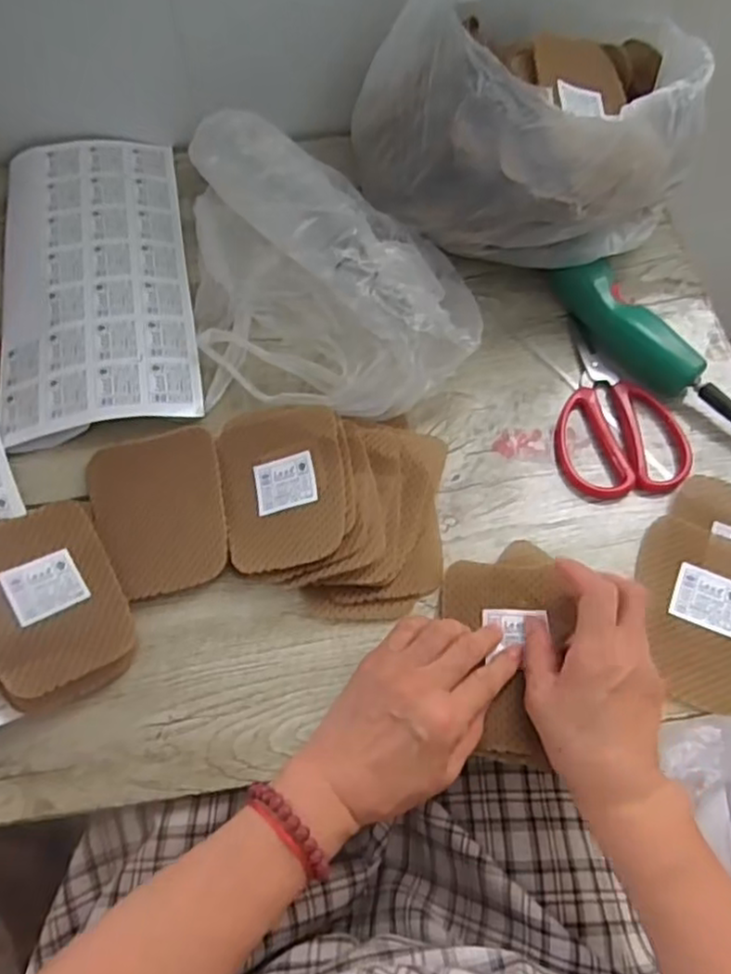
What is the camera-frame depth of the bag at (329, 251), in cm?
55.4
